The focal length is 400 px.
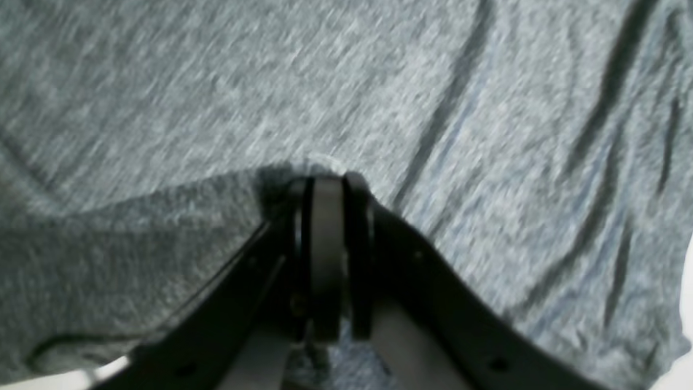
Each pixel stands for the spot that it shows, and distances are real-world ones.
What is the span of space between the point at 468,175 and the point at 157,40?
17.8 centimetres

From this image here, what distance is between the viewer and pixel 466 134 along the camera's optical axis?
0.234m

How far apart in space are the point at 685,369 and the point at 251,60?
30.3cm

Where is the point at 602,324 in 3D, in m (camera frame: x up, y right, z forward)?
(-0.073, 0.144, 0.224)

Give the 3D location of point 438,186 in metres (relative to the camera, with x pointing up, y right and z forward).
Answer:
(0.004, 0.050, 0.220)

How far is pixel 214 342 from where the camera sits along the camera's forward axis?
60mm

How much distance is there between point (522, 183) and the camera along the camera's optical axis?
9.21 inches

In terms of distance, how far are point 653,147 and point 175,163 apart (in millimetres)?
292

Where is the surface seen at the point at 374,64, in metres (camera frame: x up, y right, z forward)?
(0.074, 0.016, 0.231)

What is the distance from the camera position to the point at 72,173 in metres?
0.174

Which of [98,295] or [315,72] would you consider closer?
[98,295]

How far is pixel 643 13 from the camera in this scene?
290 mm

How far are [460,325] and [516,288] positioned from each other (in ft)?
0.567

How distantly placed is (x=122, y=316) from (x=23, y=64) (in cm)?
12.7

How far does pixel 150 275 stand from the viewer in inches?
6.11

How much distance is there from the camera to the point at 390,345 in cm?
8.4

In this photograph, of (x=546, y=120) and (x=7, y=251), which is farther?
(x=546, y=120)

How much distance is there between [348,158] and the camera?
0.694 ft

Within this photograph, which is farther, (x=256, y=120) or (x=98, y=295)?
(x=256, y=120)

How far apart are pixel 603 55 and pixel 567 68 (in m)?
0.033

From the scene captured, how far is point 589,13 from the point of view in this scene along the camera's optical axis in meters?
0.283
